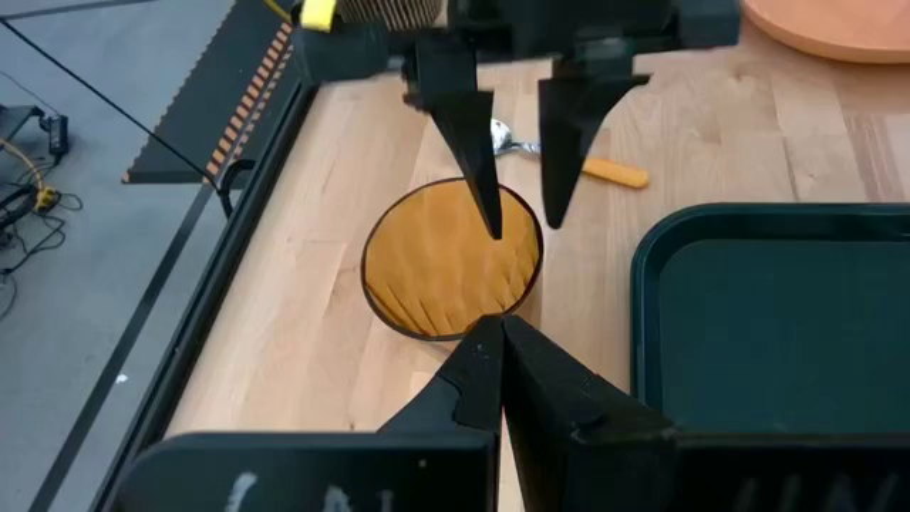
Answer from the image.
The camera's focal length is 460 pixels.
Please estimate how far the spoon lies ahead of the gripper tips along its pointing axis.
Roughly 0.308 metres ahead of the tips.
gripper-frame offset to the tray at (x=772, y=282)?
It's 0.215 metres right, 0.071 metres down and 0.207 metres forward.
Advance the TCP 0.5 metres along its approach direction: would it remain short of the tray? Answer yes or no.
No
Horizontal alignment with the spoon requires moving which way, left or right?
Right, that's it.
